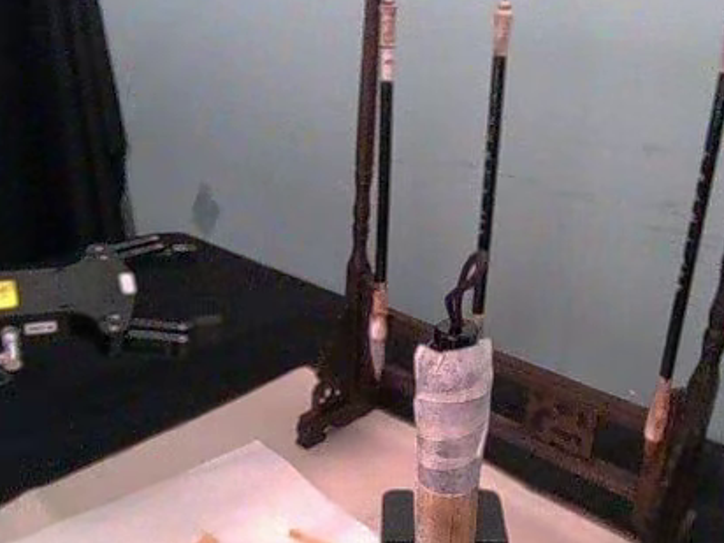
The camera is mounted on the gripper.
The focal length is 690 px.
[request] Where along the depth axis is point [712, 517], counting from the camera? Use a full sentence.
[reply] The distance between the lens and point [712, 517] is 44.6 cm.
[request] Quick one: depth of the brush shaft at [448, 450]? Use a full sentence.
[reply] The distance from the camera to the brush shaft at [448, 450] comes out to 12.5 cm.
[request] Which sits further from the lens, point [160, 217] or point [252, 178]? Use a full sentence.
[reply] Measured from the camera, the farther of point [252, 178] and point [160, 217] is point [160, 217].
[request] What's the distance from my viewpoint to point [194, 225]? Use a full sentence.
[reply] From where the picture was taken, point [194, 225] is about 100.4 cm away.
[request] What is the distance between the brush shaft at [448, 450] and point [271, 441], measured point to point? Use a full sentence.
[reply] The distance of the brush shaft at [448, 450] from point [271, 441] is about 43.2 cm.
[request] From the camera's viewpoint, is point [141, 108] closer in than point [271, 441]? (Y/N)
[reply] N
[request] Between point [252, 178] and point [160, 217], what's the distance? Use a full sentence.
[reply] Point [160, 217] lies at a distance from point [252, 178] of about 25.1 cm.
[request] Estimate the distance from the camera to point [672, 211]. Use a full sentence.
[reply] Relative to the camera, point [672, 211] sits at a depth of 51.4 cm.
